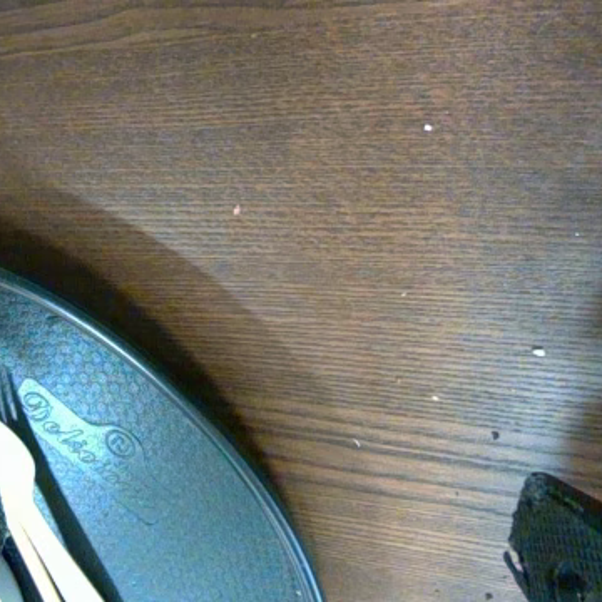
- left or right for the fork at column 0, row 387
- Left
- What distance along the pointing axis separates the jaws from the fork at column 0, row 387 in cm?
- 13.4 centimetres
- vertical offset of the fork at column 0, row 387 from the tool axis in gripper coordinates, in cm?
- Down: 6.7 centimetres
